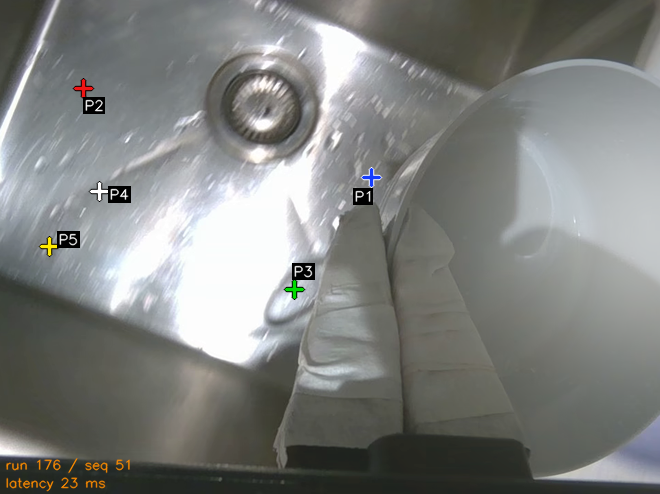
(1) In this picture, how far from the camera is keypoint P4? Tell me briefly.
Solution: Roughly 46.9 centimeters.
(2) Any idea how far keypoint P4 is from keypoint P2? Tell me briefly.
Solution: Close to 10.8 centimeters.
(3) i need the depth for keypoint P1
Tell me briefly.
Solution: Around 48.2 centimeters.
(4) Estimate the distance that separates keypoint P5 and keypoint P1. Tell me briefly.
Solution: approx 34.7 centimeters
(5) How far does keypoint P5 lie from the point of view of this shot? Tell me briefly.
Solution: Looks like 46.6 centimeters.
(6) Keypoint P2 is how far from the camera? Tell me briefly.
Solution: It's roughly 46.4 centimeters from the lens.
